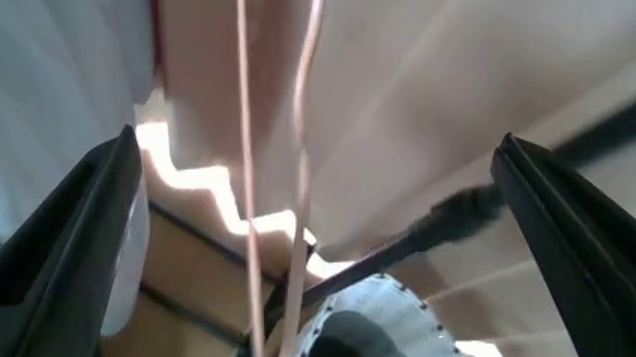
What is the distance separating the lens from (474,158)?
63.9cm

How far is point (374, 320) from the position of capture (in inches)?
33.28

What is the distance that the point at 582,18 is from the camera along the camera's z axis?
0.406m

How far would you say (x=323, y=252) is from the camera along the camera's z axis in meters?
1.113

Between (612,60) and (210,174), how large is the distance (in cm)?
84.4

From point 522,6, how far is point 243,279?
81.9 centimetres

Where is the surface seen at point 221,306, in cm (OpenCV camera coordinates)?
(-20.8, 27.6, 104.6)

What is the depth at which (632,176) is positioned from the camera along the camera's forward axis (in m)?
0.571

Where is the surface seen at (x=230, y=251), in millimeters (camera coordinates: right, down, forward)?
(-195, 161, 1079)

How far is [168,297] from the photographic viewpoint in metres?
1.023

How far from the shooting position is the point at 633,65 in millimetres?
430

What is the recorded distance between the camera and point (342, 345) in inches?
38.27

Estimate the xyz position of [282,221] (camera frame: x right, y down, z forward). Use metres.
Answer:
(-0.081, 0.098, 1.122)

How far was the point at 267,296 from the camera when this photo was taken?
1078 millimetres
